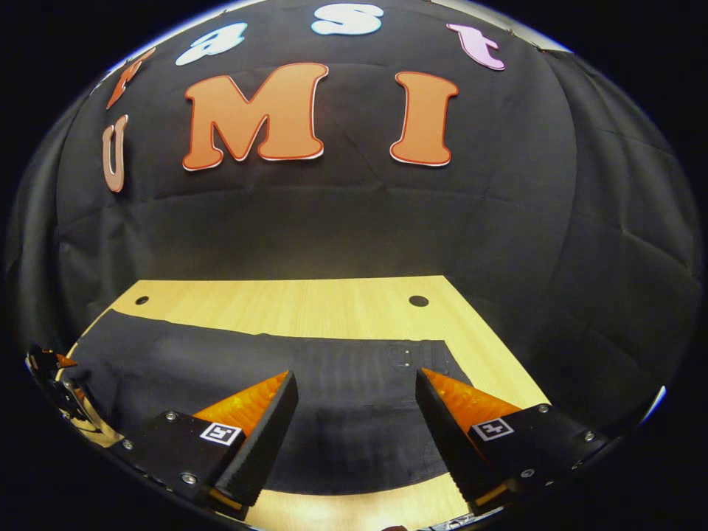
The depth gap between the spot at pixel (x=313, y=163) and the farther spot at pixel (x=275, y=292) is 0.111 m.
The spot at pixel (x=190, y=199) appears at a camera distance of 0.441 m.
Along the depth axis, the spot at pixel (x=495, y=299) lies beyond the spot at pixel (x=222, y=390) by 0.374 m.
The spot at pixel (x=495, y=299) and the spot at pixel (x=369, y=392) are 0.553 m apart.
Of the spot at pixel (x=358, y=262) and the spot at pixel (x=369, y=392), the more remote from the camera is the spot at pixel (x=358, y=262).
